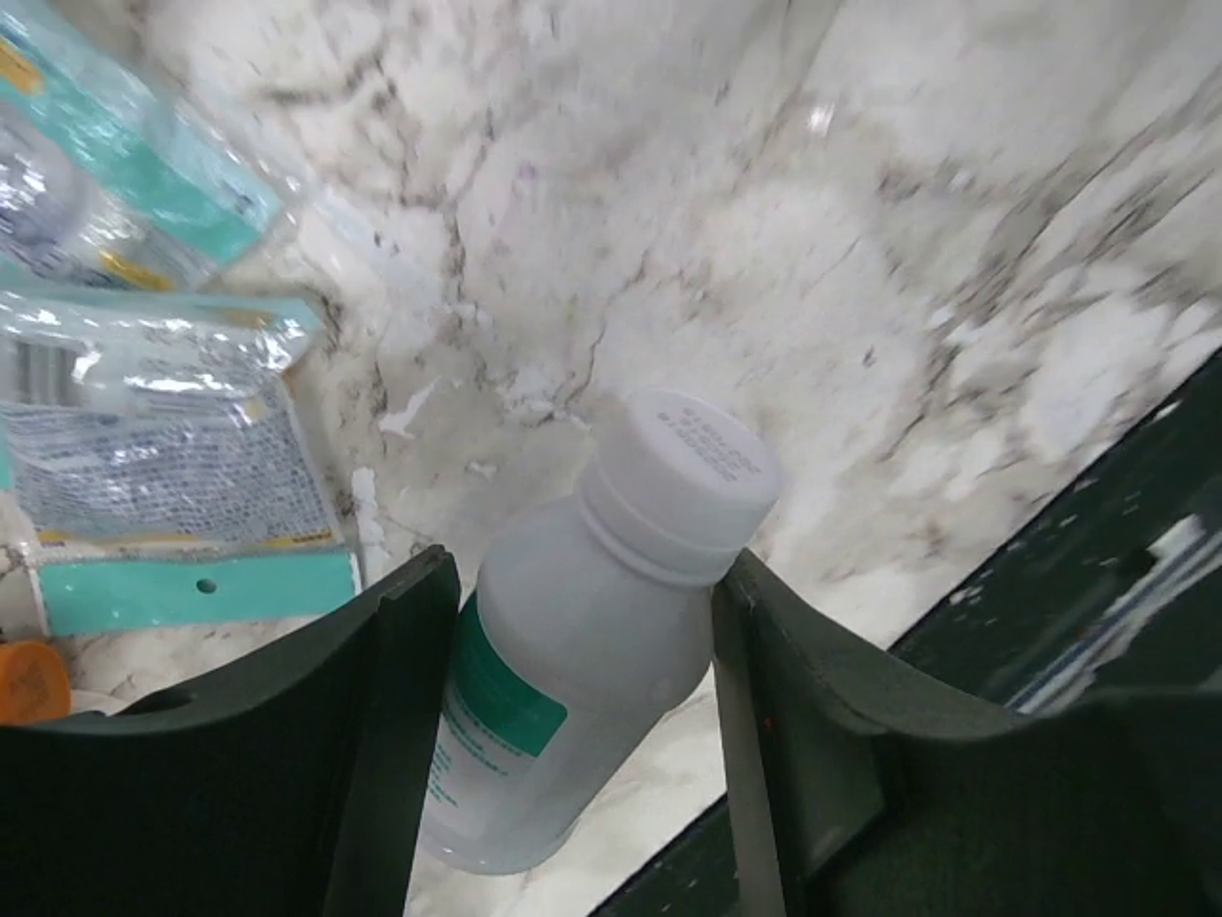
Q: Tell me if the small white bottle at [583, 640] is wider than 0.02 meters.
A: yes
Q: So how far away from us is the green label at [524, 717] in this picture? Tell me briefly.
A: The estimated depth of the green label at [524, 717] from the camera is 0.125 meters.
